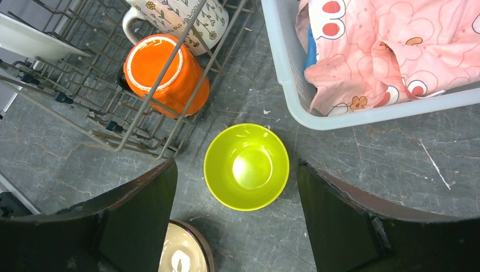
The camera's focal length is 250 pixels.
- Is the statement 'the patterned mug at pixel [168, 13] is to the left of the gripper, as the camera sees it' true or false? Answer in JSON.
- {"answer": "true"}
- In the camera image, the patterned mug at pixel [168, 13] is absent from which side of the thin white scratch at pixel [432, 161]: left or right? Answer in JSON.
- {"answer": "right"}
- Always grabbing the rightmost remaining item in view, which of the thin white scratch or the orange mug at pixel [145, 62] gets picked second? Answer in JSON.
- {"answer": "the orange mug"}
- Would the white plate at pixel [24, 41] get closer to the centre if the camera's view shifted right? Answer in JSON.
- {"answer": "no"}
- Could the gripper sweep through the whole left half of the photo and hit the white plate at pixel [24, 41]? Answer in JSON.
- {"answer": "yes"}
